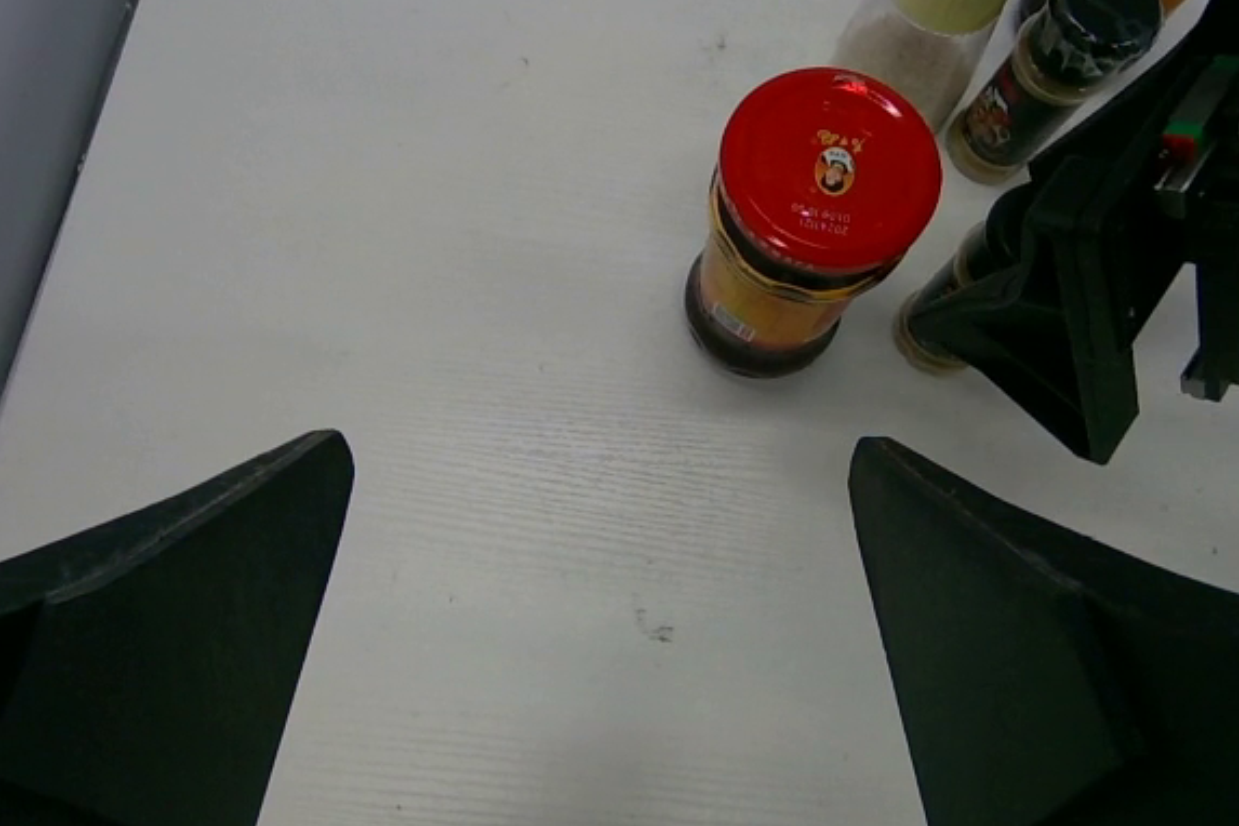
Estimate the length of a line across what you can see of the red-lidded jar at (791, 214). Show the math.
Physical span ≈ 6.0 cm
Endpoints: (718, 158), (879, 282)
Span in pixels = sqrt((879 - 718)^2 + (282 - 158)^2) = 203 px
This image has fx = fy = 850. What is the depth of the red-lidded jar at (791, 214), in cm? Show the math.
Depth = focal length * physical span / span in pixels = 850 * 6.0 / 203 = 25.1 cm
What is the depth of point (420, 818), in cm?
30.9
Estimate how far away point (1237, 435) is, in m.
0.359
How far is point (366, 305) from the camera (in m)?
0.365
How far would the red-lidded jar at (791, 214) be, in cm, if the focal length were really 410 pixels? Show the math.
Depth = focal length * physical span / span in pixels = 410 * 6.0 / 203 = 12.1 cm
